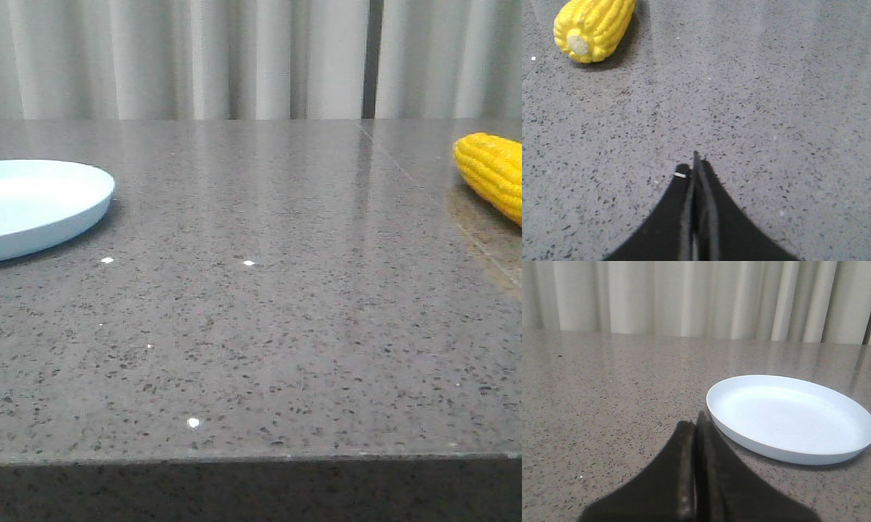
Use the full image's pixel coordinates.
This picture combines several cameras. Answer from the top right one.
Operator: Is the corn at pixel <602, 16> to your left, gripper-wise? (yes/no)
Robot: Yes
